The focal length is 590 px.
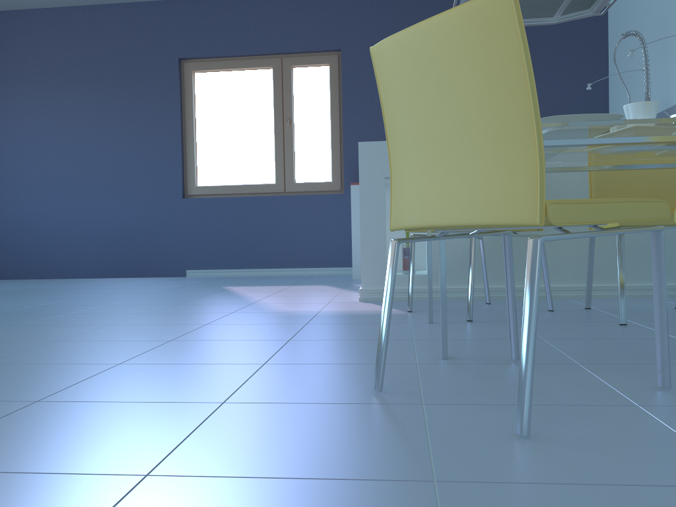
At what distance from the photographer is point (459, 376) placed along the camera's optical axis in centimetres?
132

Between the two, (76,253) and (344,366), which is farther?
(76,253)

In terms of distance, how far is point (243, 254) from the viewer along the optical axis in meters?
5.26

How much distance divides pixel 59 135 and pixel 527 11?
4220 mm

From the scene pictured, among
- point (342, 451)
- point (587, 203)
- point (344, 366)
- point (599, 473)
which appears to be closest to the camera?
point (599, 473)

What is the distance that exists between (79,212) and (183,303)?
115 inches

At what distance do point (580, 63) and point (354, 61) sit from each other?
1903 millimetres

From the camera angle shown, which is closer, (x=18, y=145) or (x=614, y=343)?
(x=614, y=343)

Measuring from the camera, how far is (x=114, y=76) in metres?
5.34

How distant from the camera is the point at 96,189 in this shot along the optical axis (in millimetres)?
5384

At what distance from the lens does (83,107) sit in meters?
5.37

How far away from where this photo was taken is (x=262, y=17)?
518 centimetres

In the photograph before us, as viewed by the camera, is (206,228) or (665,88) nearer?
(665,88)

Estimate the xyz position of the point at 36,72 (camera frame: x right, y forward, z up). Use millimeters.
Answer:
(-2786, 5412, 1669)

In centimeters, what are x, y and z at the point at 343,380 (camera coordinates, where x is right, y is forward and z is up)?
(1, 131, -28)

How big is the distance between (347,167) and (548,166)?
2506mm

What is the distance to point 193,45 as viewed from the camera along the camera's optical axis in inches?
207

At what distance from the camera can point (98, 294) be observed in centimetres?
366

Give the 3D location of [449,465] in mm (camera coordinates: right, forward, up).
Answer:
(155, 811, -293)

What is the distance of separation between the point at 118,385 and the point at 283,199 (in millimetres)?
3982

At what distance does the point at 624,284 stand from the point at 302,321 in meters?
1.16

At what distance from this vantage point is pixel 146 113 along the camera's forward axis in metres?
5.32

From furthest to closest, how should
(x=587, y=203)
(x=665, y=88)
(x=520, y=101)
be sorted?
(x=665, y=88)
(x=587, y=203)
(x=520, y=101)
